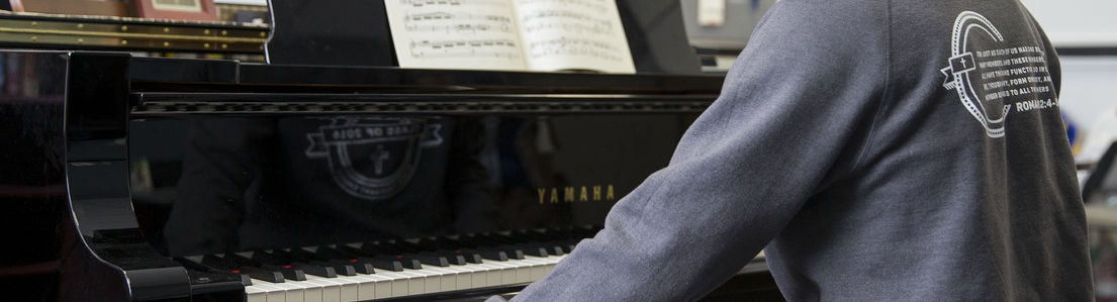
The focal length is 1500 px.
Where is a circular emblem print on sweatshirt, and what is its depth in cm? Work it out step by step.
Location: (967, 73)
Opposite edges: (963, 11), (989, 136)
Size in pixels = √((989 − 963)² + (136 − 11)²) = 128 px
Actual size ≈ 19.0 cm
Depth = focal length × actual size / size in pixels = 1500 × 19.0 / 128 = 222.7 cm
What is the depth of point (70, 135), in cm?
263.5
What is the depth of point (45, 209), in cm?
261.6
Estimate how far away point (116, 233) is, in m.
2.62
